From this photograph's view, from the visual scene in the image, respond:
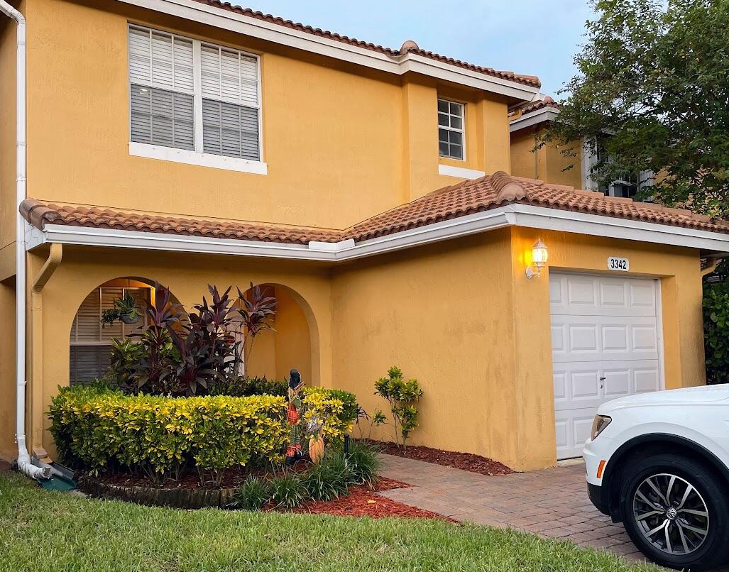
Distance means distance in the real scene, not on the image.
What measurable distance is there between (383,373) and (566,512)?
14.3ft

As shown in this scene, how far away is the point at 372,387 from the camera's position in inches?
428

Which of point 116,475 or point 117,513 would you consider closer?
point 117,513

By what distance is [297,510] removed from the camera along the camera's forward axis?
6639mm

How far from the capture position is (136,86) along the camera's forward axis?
33.4 feet

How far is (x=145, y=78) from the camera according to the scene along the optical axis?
10274 mm

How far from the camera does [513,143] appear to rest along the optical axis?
1621 centimetres

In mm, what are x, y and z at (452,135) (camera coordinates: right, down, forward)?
(1634, -2804, 13545)

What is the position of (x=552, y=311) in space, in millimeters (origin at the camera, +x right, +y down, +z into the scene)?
(2381, 318, 9286)

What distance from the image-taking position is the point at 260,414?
24.0ft

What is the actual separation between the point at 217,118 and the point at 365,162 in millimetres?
2711

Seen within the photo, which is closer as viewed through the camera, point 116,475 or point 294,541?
point 294,541

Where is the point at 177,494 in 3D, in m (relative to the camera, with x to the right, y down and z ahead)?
(-1.76, 1.96, 6.85)

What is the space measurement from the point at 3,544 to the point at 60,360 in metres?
4.09

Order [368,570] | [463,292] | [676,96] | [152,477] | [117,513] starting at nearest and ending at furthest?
[368,570] → [117,513] → [152,477] → [463,292] → [676,96]

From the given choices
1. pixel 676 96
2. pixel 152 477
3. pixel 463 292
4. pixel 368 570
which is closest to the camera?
pixel 368 570

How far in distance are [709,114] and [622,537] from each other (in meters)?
9.08

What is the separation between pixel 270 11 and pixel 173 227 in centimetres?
405

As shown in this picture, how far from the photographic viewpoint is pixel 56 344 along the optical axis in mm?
9052

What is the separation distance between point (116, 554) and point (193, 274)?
18.4 ft

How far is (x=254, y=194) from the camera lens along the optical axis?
1109 centimetres

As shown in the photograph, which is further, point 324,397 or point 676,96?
point 676,96

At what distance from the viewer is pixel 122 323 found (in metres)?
11.9
